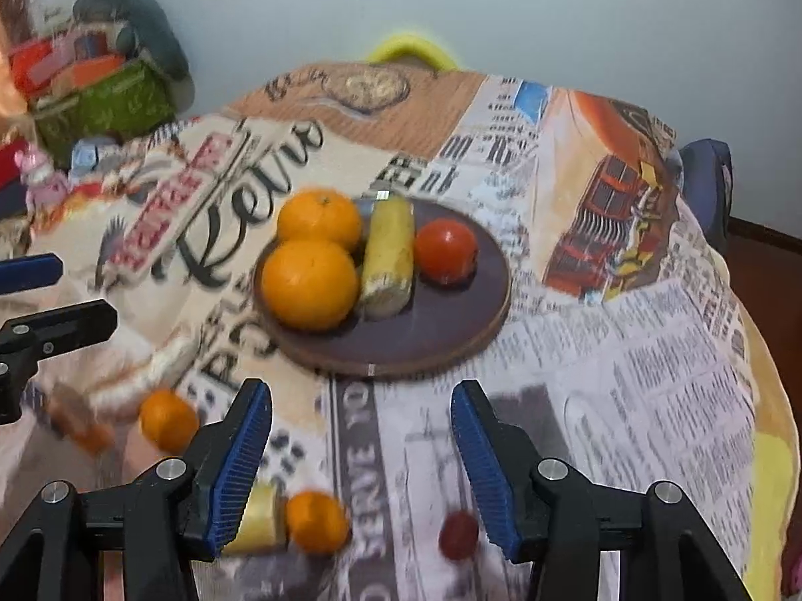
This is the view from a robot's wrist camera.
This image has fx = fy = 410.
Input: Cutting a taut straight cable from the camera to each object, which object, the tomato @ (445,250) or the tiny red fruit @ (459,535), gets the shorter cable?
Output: the tiny red fruit
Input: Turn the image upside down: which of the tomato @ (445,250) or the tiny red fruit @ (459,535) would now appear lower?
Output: the tomato
